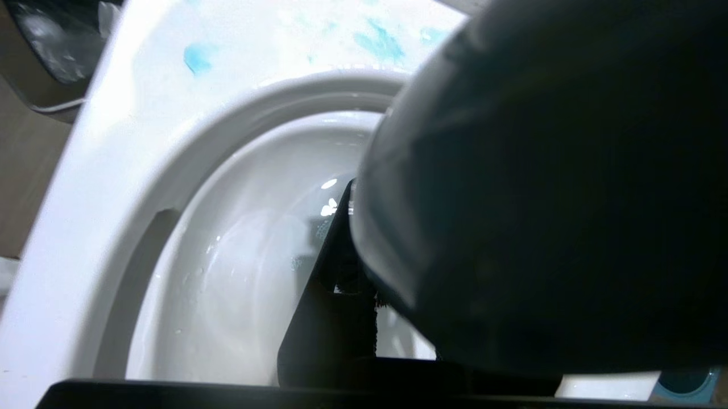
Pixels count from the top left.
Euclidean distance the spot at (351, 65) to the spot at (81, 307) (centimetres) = 20.9
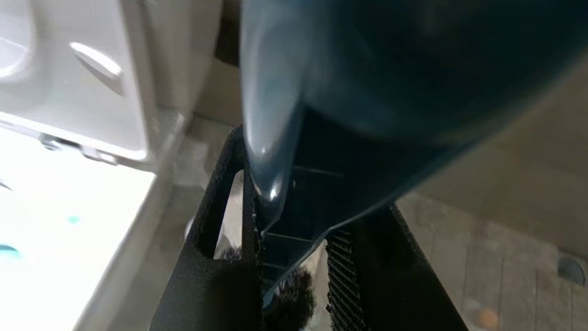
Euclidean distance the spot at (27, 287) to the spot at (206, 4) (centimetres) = 46.4
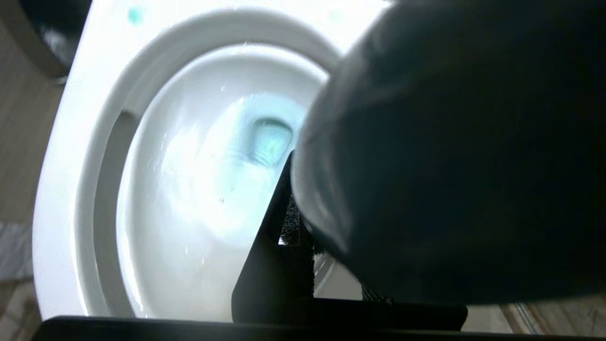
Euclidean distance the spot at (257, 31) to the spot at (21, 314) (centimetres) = 85.6
